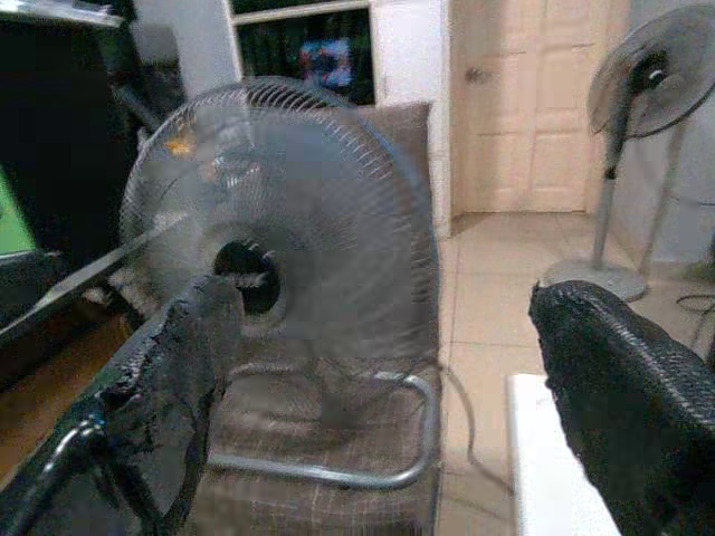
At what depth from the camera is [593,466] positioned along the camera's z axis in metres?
0.079

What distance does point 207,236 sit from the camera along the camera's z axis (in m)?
0.515

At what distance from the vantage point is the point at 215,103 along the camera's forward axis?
1.573 ft

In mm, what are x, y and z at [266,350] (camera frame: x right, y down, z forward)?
(-112, 106, 558)

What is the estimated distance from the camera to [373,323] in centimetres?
49.6

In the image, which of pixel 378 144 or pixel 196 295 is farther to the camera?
pixel 378 144

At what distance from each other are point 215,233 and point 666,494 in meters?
0.494

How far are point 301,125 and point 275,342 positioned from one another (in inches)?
9.91

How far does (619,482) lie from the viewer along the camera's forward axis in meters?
0.072

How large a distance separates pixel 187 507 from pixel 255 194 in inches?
16.89

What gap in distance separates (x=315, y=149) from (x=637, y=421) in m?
0.413

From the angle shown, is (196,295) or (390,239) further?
(390,239)

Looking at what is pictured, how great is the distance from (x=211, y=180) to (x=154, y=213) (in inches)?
4.07

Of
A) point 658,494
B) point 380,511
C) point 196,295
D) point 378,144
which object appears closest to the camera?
point 658,494

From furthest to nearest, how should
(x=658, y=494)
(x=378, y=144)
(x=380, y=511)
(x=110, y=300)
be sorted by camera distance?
1. (x=110, y=300)
2. (x=380, y=511)
3. (x=378, y=144)
4. (x=658, y=494)

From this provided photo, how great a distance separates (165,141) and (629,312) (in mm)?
533

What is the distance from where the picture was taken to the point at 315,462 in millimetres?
615

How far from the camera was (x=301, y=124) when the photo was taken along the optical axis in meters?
0.447

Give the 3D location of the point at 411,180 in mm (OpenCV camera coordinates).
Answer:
(52, -80, 436)

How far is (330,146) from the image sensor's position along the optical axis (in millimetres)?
442

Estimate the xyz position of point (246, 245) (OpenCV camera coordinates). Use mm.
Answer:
(-121, -20, 492)

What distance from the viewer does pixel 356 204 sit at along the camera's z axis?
0.451 m
